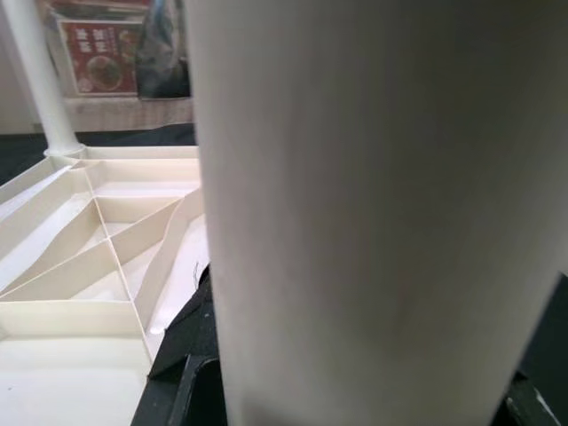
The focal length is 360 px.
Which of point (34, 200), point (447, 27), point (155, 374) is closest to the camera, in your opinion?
point (447, 27)

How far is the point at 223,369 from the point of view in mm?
65

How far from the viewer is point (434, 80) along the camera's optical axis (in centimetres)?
4.3

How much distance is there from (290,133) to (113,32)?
3.518 feet

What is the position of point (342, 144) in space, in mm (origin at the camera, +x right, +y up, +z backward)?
(7, 9, -48)

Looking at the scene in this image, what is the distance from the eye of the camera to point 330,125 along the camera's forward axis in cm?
4.7

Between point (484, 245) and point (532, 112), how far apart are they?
0.062 feet

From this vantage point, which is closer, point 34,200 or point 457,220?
point 457,220

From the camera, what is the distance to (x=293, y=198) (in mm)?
52

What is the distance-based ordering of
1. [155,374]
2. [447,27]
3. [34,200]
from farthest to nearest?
1. [34,200]
2. [155,374]
3. [447,27]

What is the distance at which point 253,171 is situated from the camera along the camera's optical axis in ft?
0.176

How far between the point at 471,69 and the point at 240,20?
0.029 metres

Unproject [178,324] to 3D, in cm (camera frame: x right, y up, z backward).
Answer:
(-2.2, -2.2, -7.2)

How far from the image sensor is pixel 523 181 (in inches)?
1.95

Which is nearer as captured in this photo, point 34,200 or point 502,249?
point 502,249

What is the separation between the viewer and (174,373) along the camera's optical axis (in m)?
0.062

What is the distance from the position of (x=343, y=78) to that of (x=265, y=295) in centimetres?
3.6

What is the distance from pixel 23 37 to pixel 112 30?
55.6cm

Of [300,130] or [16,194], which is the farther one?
[16,194]

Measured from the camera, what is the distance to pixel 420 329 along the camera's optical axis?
58 millimetres

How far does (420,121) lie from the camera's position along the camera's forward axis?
1.76 inches

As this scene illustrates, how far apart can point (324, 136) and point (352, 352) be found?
1.45 inches

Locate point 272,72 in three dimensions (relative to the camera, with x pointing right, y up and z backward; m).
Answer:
(-0.002, 0.018, -0.047)
